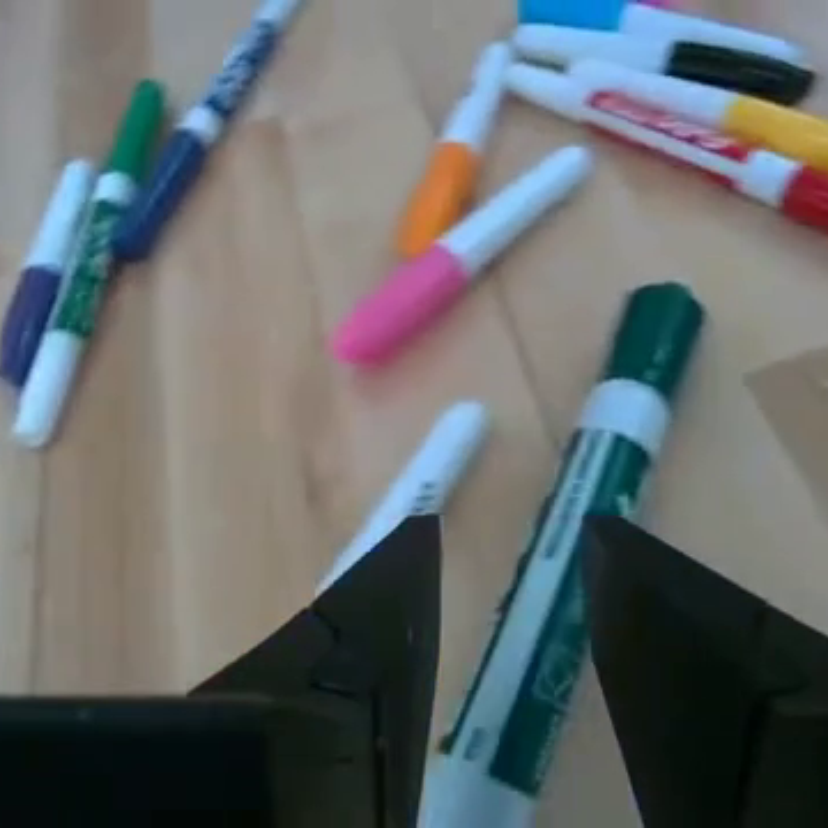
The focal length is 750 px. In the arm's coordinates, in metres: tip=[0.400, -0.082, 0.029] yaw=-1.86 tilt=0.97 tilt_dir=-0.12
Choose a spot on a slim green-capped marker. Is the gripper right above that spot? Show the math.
Slim green-capped marker: at (594, 497)
Where the gripper would land: (542, 607)
Error right in the picture ≈ 0.012 m
Error up in the picture ≈ 0.019 m
Picture right, in the arm's axes = (cos(yaw), sin(yaw)) = (cos(-1.86), sin(-1.86)) = (-0.285, -0.958)
Picture up, in the arm's axes = (-sin(yaw), cos(yaw)) = (0.958, -0.285)
Move = error right × picture right + error up × picture up = 0.012 × (-0.285, -0.958) + 0.019 × (0.958, -0.285) = (0.015, -0.017) m
Goal = tip + move = (0.400, -0.082) + (0.015, -0.017) = (0.415, -0.099) m
Length of the move = √(0.015² + (-0.017)²) = 0.023 m
Lined up (within 0.02 m)? 0.023 ≥ 0.02, so no
